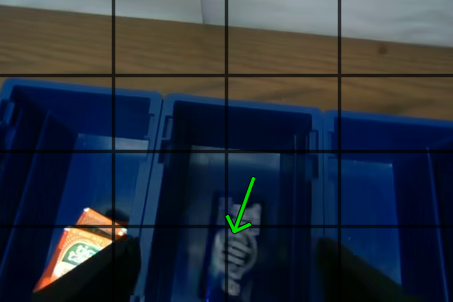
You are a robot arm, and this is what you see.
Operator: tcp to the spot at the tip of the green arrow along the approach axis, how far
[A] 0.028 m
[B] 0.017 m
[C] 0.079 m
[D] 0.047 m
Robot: C
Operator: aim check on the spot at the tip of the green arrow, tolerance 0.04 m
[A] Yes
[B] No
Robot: B
